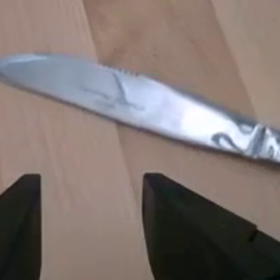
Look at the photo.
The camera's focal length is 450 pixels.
Length of the straight line joining pixel 24,112 and the knife seen at 218,126? I need it in cm.
Answer:
7.1 cm
For this image, determine the depth of the knife seen at 218,126. I need it in cm.
Answer:
16.1 cm
Pixel 10,278 and pixel 225,204: how much farther off is the second one? I need it in cm.
Answer:
9.2 cm
Work out how far pixel 24,112 is from the camera's viewpoint. I need it in cm.
Answer:
17.0 cm
